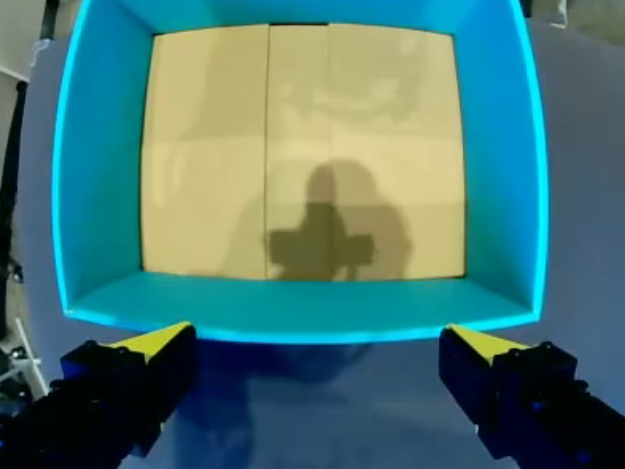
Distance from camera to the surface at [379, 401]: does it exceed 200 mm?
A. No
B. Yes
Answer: B
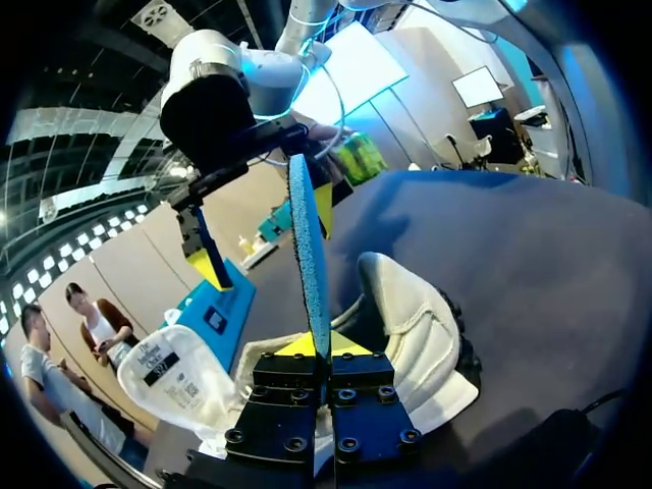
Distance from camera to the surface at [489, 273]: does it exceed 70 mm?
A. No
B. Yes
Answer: B
